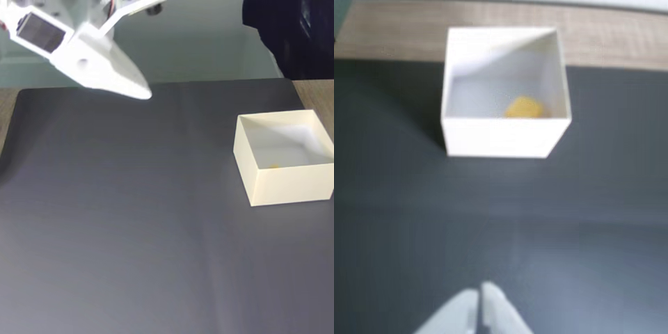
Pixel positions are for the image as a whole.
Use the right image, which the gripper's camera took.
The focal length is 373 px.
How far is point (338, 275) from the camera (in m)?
0.480
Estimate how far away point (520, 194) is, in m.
0.553
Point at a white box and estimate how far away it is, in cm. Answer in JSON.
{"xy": [504, 136], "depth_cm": 50.7}
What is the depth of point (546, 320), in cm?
46.9
